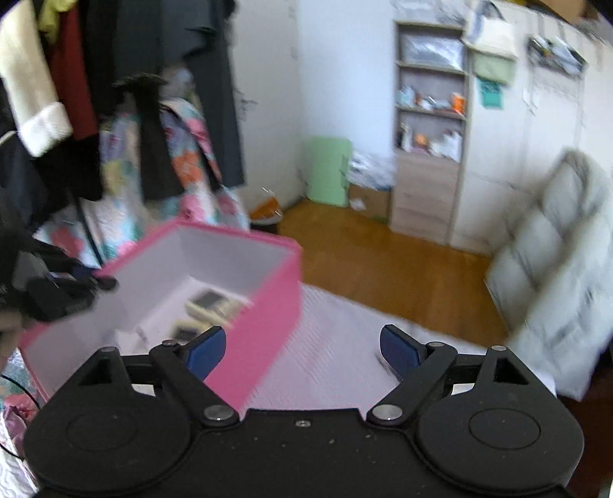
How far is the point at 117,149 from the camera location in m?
0.692

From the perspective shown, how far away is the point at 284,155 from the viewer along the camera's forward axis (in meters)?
2.170

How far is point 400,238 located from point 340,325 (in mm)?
1751

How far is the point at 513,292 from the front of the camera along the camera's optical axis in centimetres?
73.3

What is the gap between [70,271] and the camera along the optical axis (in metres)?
0.234

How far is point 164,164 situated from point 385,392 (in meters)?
0.976

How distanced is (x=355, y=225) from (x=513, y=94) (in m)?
1.508

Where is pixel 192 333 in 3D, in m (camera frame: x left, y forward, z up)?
(0.136, 0.332, -0.085)

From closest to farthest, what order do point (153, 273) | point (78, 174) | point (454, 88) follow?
point (153, 273), point (78, 174), point (454, 88)

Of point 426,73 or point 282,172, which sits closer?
point 426,73

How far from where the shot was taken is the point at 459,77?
133.9cm

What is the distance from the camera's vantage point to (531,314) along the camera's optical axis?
54.1 cm

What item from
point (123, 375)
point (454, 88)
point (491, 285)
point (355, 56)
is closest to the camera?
point (123, 375)

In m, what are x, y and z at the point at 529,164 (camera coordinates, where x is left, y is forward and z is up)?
(-1.397, 1.256, 0.623)

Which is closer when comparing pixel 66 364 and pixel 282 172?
pixel 66 364

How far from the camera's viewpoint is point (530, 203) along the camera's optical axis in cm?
84.2

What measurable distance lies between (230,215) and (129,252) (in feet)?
3.219

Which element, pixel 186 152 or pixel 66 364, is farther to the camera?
pixel 186 152

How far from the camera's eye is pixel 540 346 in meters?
0.516

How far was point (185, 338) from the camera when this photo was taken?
0.325 metres

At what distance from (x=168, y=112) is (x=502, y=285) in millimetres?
1338

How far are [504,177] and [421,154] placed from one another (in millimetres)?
581

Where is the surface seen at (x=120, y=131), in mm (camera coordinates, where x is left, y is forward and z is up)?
(581, 706, 431)
